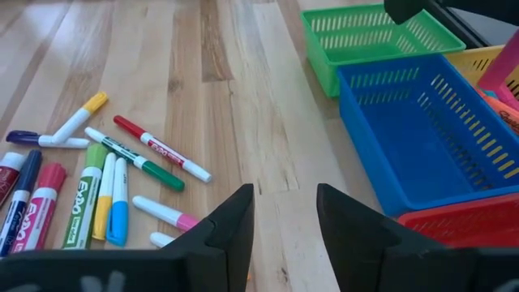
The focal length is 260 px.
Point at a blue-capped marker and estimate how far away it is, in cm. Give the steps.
Pixel: (19, 137)
Endpoints: (8, 135), (86, 146)
Span in pixels = sqrt((86 - 8)**2 + (146 - 135)**2) = 79 px
True span ~ 8.6 cm
Distance = focal length * true span / span in pixels = 260 * 8.6 / 79 = 28.3 cm
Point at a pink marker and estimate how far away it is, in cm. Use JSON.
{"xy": [29, 242], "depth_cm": 20.9}
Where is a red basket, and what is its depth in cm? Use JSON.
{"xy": [476, 223], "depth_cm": 20.0}
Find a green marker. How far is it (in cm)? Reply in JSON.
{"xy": [135, 159], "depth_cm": 25.8}
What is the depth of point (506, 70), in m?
0.27
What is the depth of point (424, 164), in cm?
25.9
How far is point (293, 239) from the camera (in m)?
0.22
